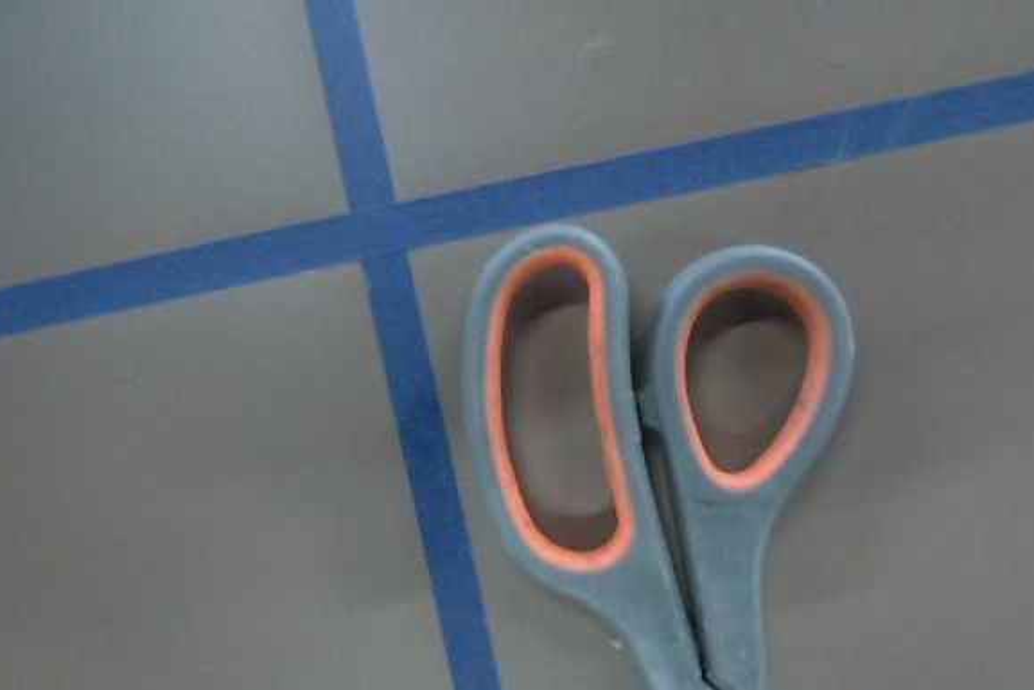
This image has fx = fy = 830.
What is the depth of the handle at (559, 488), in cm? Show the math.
True size ≈ 3.2 cm
Endpoints: (488, 502), (645, 472)
Size in pixels = √((645 − 488)² + (502 − 472)²) = 160 px
Depth = focal length × true size ÷ size in pixels = 830 × 3.2 ÷ 160 = 16.6 cm
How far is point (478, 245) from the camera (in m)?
0.174
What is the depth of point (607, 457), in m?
0.167
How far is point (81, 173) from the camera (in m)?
0.174
